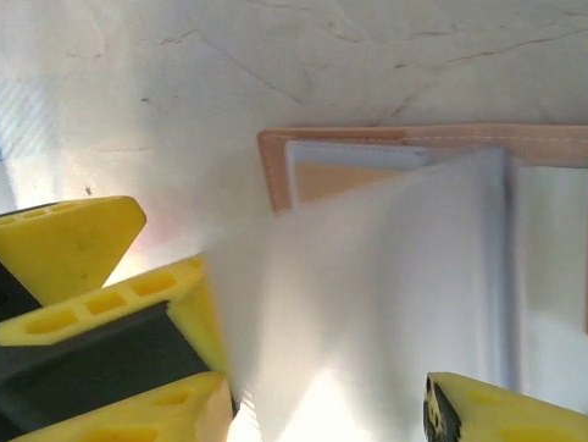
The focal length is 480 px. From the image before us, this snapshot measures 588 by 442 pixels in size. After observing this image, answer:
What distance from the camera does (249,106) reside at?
0.168m

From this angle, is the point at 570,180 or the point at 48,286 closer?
the point at 570,180

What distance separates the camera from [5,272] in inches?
7.74

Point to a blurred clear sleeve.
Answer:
(361, 288)

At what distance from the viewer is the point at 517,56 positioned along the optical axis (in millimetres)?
96

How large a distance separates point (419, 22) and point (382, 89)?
0.064ft

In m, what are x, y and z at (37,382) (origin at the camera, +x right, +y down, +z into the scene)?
(-0.048, 0.031, 0.093)

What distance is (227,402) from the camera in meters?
0.092

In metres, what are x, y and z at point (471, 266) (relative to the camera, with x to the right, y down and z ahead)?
(0.040, 0.010, 0.107)

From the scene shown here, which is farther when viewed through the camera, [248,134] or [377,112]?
[248,134]

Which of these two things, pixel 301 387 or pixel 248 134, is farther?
pixel 248 134

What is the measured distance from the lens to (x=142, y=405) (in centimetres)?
7.8

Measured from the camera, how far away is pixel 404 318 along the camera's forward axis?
0.345ft

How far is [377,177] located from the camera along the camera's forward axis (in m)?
0.132

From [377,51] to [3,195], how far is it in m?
0.556

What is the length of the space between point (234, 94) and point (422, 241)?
98mm

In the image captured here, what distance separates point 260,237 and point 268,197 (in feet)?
0.247

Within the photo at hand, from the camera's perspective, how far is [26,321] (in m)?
0.109
